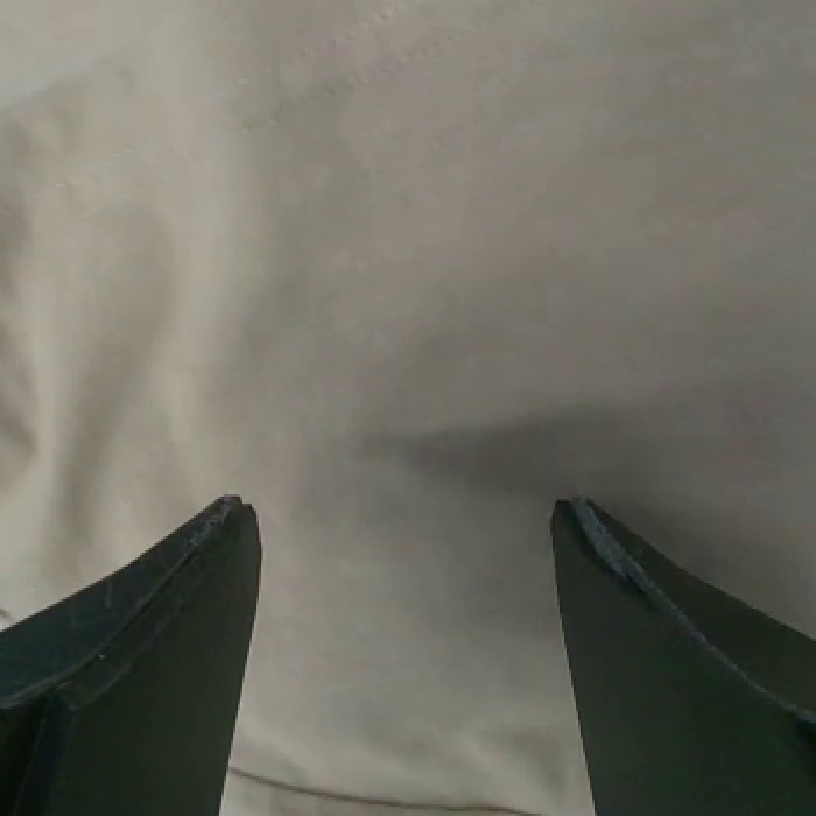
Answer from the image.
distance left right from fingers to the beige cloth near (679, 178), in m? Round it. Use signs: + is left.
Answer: -0.04
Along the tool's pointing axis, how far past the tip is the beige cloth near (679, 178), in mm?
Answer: 34
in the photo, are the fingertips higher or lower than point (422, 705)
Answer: higher
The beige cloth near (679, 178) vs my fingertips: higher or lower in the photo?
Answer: higher
